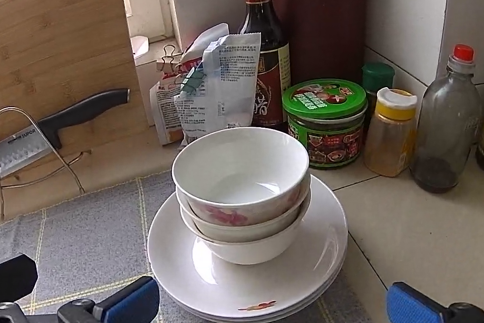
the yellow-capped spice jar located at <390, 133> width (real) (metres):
0.056
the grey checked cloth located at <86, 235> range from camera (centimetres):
37.2
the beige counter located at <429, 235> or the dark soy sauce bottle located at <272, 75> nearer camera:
beige counter
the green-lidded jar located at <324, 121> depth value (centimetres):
38.1
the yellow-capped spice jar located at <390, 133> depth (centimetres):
37.9
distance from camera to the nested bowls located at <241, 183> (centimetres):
31.3
